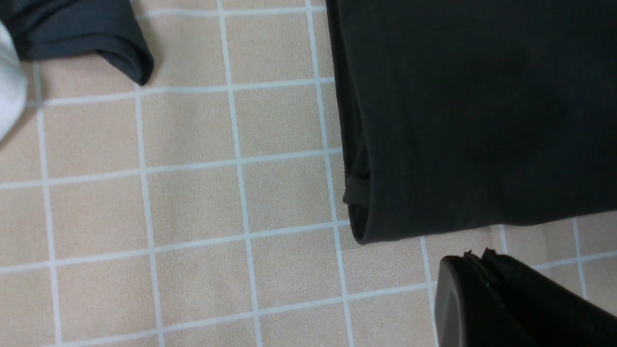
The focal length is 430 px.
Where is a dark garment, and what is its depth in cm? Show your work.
Pixel: (96, 38)
Opposite edges: (14, 42), (146, 42)
Apparent size = 146 - 14 = 132 px
True size ≈ 6.3 cm
Depth = focal length · true size / apparent size = 430 · 6.3 / 132 = 20.5 cm
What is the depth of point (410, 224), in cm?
21.4
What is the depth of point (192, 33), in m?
0.23
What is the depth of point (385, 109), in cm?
20.7
